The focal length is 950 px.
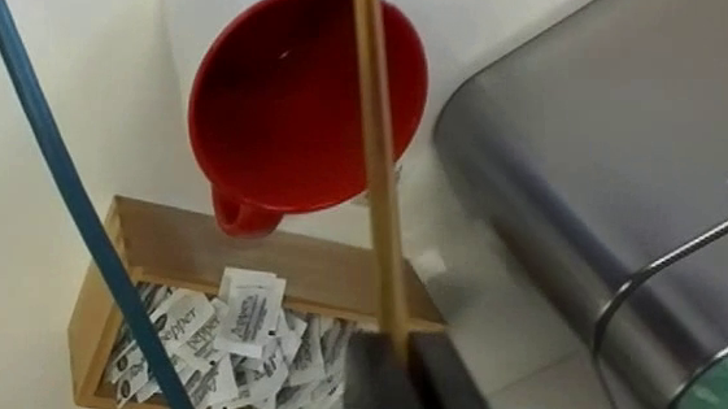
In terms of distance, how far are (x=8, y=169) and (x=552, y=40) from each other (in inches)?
10.64

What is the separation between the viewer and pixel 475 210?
1.604 feet

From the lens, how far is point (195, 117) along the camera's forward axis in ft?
1.101

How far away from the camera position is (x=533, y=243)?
0.433 meters

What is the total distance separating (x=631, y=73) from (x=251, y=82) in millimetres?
168

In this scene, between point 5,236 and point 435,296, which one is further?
point 435,296

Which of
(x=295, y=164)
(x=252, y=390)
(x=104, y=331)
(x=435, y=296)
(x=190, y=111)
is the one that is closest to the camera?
(x=190, y=111)

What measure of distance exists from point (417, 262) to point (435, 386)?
1.359 ft

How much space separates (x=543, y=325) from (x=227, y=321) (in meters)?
0.251

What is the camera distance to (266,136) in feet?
1.339

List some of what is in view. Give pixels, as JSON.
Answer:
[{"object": "thin tan chopstick", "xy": [378, 104]}]

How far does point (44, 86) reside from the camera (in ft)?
1.396

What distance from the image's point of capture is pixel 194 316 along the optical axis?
44.3cm

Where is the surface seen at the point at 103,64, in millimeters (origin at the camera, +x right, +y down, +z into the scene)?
(-119, -64, 431)

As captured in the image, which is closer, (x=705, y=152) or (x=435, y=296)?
(x=705, y=152)

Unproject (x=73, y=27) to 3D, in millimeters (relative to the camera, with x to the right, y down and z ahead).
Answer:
(-129, -78, 417)

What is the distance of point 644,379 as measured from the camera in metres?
0.365

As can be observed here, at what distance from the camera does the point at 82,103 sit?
0.437 meters
